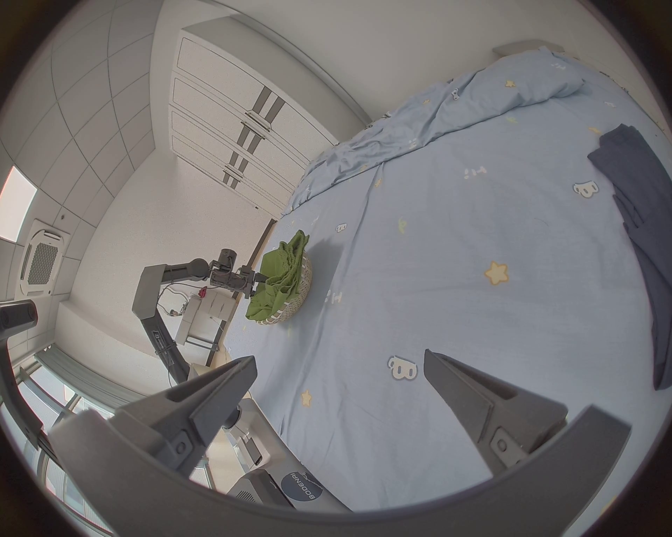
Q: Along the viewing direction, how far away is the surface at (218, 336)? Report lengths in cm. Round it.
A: approx. 284 cm
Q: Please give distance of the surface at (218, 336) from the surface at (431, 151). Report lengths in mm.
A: approx. 3746 mm
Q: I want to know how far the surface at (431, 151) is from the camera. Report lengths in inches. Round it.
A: approx. 17 in
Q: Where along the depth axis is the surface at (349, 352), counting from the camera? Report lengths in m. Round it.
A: approx. 0.33 m
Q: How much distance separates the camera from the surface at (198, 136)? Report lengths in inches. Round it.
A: approx. 50 in
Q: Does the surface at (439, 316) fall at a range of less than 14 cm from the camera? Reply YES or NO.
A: NO
